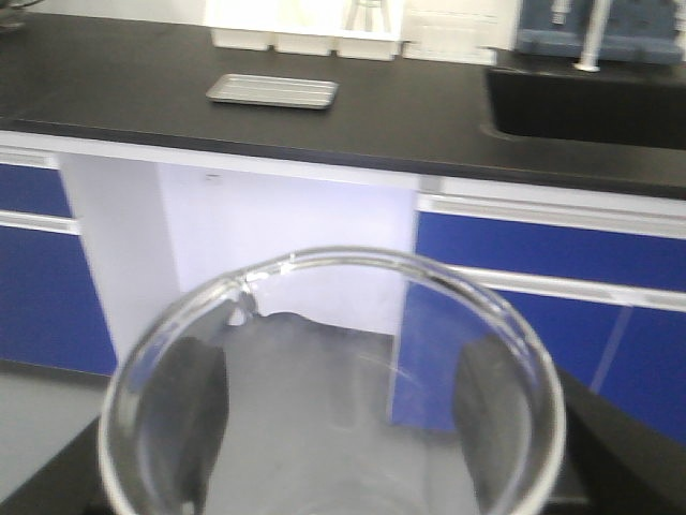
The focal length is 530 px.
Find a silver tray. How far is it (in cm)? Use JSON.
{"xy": [271, 90], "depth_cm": 107.6}
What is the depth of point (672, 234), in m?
0.85
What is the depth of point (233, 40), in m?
1.32
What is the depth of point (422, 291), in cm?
11.0
